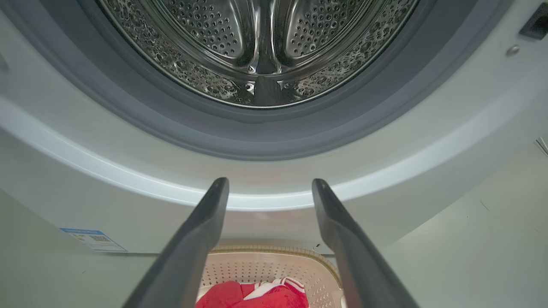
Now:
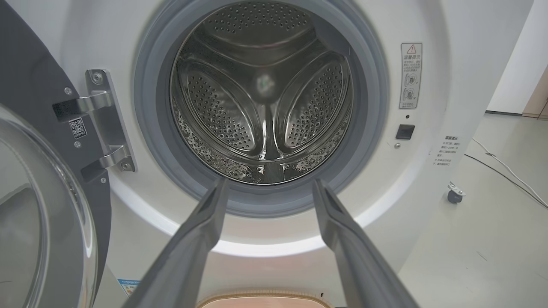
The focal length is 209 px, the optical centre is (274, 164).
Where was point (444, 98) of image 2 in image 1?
out of view
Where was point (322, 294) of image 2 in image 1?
[317, 245]
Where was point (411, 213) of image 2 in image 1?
[479, 165]
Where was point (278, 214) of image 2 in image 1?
[277, 156]
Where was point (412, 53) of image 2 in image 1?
out of view
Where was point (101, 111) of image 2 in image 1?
out of view
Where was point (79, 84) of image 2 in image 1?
out of view
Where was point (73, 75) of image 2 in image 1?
out of view
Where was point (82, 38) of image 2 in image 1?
out of view
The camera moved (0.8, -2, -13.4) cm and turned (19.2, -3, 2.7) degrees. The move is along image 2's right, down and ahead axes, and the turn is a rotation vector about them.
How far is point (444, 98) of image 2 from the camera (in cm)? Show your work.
Match in image 1: out of view, so can't triangulate
Estimated depth ≈ 23.4 cm
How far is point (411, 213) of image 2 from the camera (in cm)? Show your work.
Match in image 1: (479, 165)
Lens distortion: too large to triangulate
Estimated depth ≈ 31.6 cm
